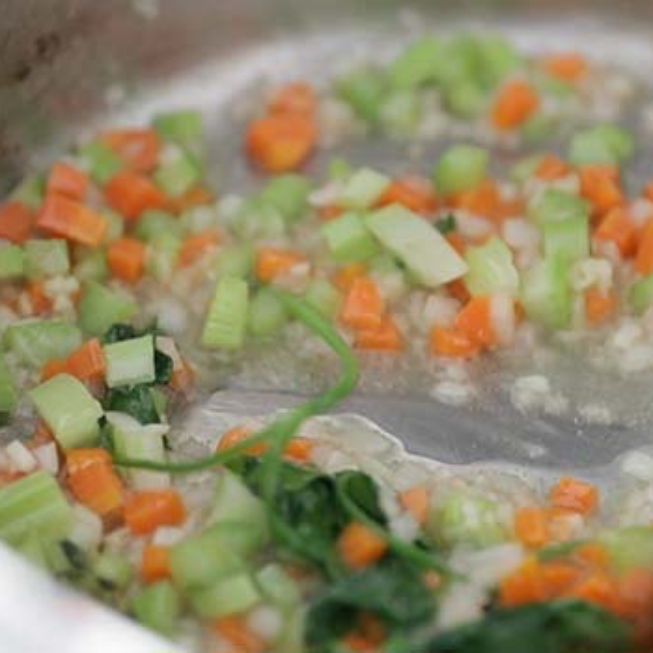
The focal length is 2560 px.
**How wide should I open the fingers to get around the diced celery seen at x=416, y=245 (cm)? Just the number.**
0.8

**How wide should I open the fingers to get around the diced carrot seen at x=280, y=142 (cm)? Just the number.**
1.3

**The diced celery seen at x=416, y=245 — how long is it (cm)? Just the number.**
1.9

